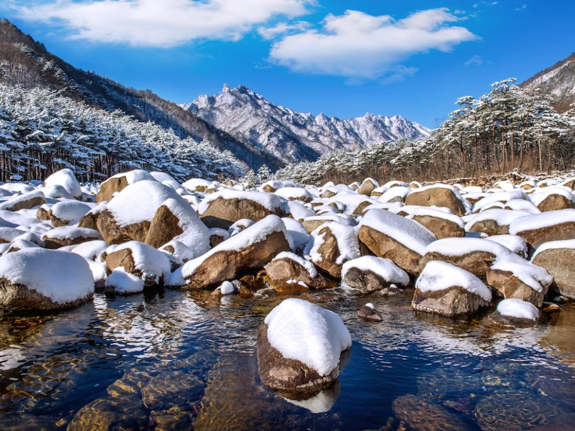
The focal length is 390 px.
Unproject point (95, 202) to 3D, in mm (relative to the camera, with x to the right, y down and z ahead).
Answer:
(-10981, -725, 22255)

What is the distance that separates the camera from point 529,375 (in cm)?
602

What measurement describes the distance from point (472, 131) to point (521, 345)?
45592 mm

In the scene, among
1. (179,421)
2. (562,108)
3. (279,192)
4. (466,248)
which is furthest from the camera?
(562,108)

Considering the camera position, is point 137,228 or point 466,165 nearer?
point 137,228

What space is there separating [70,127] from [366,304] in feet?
166

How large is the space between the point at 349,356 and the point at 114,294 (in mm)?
7736

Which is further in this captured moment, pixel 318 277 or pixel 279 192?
pixel 279 192

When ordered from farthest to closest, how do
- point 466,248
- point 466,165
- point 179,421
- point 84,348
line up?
point 466,165 → point 466,248 → point 84,348 → point 179,421

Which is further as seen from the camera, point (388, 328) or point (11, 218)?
point (11, 218)

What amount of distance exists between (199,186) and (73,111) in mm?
28525

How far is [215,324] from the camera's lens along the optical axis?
8.77 m

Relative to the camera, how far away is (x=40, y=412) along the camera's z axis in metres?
4.99

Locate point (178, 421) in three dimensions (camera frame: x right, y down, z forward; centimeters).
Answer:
(-135, 255, 480)

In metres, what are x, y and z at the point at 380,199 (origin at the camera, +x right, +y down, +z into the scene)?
(5.59, -0.95, 23.31)

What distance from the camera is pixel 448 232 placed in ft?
47.1

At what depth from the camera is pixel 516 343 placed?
7380 millimetres

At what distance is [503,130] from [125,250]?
4404 cm

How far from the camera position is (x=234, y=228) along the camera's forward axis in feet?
52.5

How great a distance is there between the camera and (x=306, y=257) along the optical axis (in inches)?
543

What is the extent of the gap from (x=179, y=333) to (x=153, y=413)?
3294 millimetres

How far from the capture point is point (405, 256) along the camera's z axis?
12.8 meters

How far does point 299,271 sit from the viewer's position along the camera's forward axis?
1239 centimetres
